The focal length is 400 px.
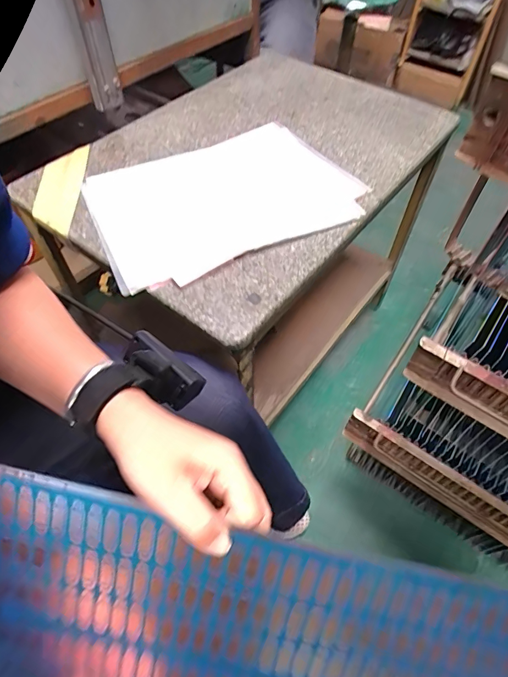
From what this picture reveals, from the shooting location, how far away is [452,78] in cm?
159.7

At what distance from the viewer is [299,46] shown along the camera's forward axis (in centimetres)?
99.3

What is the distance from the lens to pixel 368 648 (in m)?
0.28

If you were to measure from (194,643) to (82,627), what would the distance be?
8.1 centimetres

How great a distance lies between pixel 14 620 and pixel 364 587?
0.25 metres

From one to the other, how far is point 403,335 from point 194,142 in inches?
28.69

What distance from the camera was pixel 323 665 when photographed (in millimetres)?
283

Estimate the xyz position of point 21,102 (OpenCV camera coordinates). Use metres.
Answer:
(-0.300, -0.306, 0.524)

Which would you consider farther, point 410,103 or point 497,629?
point 410,103

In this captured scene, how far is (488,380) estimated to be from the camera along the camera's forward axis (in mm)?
462

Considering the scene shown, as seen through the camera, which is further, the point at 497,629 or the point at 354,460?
the point at 354,460

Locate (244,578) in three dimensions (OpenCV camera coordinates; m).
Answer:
(-0.006, 0.156, 0.264)

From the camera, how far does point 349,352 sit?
1.04 meters

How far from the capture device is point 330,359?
3.322 ft

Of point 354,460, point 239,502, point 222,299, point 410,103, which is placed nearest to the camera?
point 239,502

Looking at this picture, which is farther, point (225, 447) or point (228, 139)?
point (228, 139)

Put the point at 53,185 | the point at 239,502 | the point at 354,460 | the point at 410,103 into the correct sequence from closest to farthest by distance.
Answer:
the point at 239,502 < the point at 53,185 < the point at 410,103 < the point at 354,460

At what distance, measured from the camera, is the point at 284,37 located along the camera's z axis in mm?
1010

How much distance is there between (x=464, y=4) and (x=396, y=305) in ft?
3.93

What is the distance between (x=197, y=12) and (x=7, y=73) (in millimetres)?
341

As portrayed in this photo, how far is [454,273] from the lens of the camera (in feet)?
3.11

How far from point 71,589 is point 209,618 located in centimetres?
9.9

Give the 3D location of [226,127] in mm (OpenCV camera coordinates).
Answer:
(-44, -340, 652)
